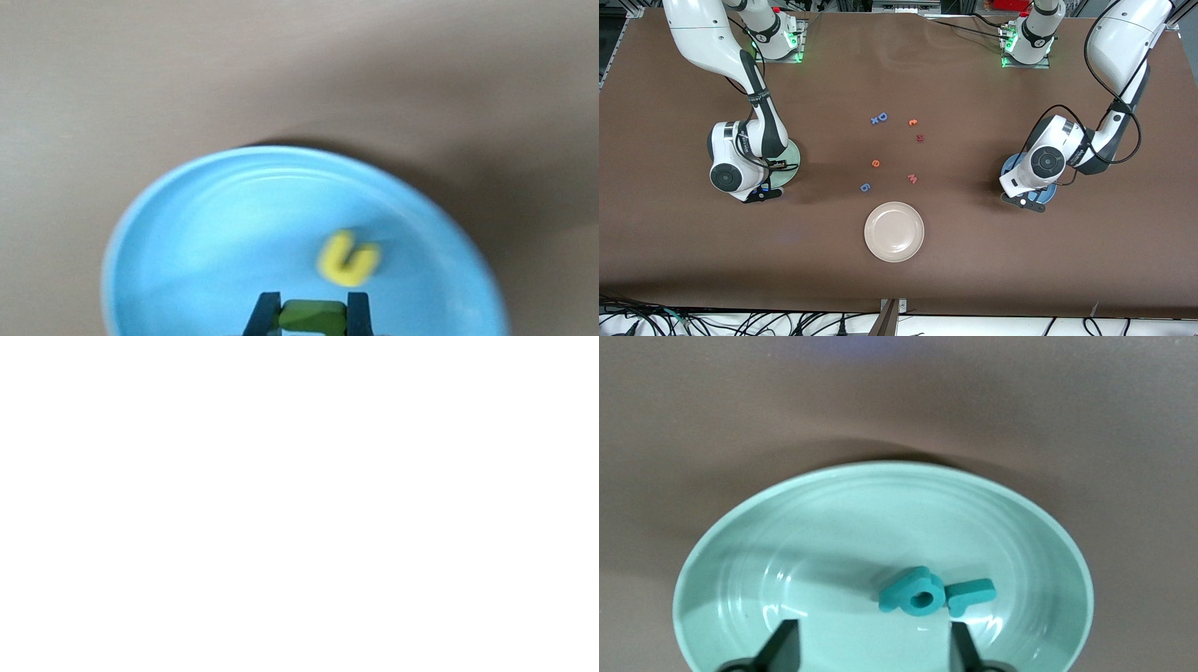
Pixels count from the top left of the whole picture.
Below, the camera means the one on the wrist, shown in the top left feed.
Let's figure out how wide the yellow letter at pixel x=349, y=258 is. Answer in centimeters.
2.7 centimeters
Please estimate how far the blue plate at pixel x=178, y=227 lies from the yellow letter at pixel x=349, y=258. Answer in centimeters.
8.7 centimeters
